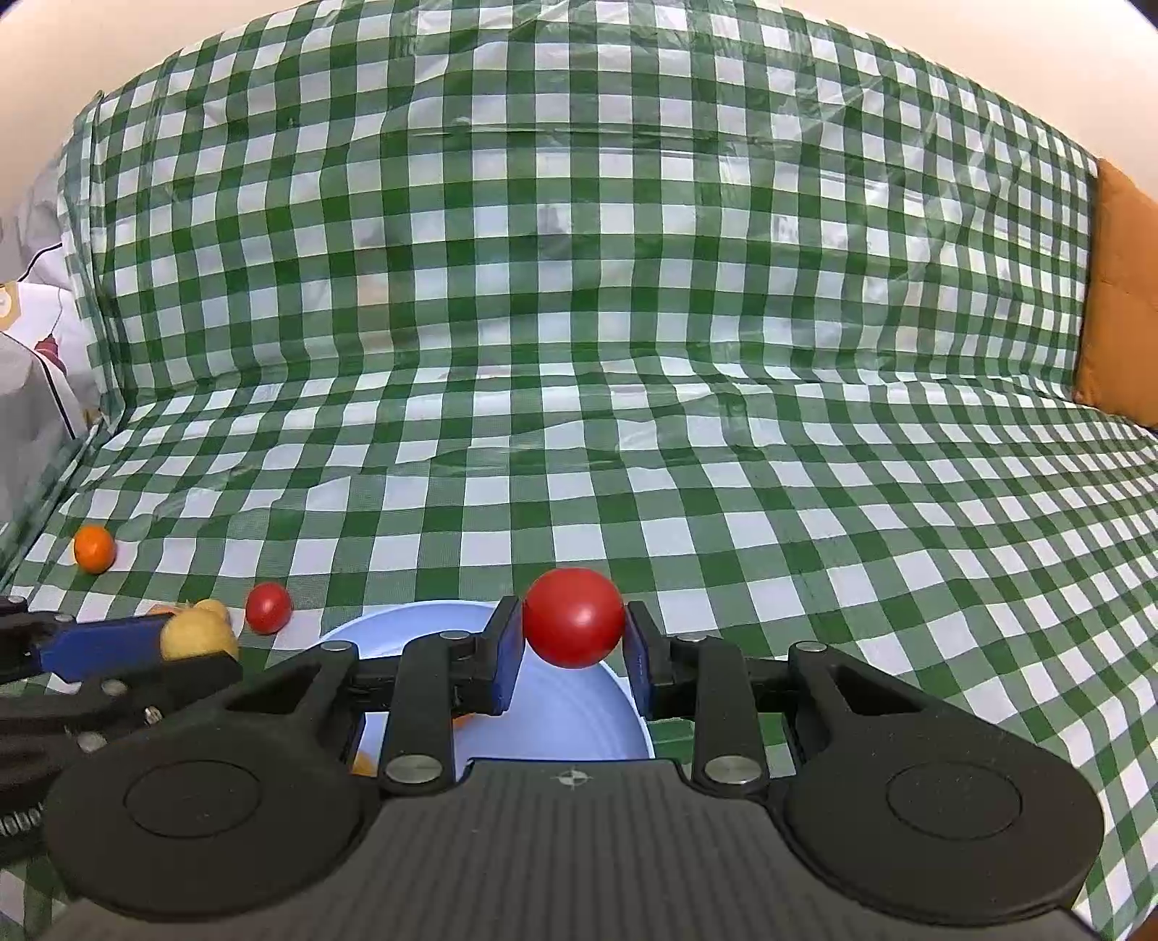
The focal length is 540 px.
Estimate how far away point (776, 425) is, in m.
0.48
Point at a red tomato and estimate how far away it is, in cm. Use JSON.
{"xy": [572, 612], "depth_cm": 13.4}
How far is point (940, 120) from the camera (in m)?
0.44
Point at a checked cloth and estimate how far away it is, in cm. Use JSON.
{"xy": [706, 302], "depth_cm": 54.3}
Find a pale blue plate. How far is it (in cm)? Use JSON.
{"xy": [564, 714], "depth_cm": 26.2}
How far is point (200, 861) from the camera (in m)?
0.03
